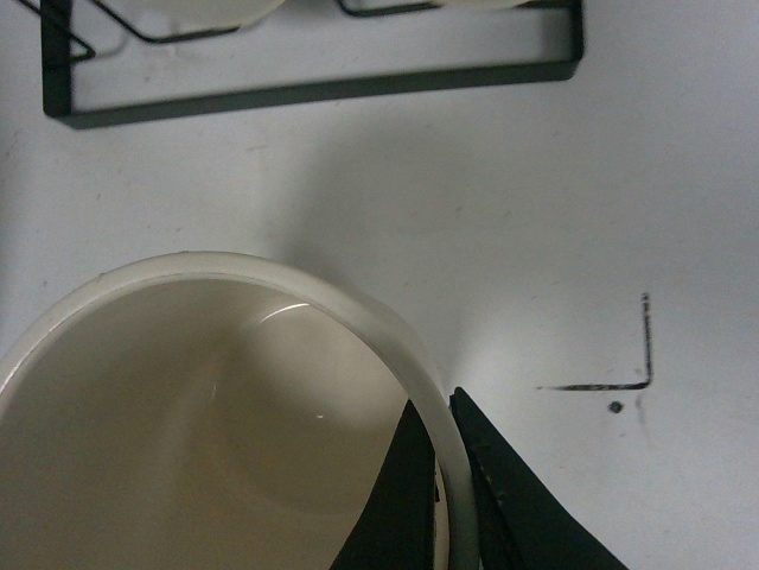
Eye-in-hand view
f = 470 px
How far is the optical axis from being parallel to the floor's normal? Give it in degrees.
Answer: 9
